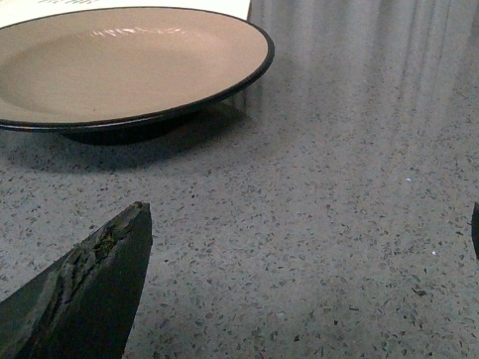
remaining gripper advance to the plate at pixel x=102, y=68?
21.5 cm.
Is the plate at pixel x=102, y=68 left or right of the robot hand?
Left.
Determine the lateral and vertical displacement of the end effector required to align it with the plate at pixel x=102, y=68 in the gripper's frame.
14.1 cm to the left, 4.7 cm down.
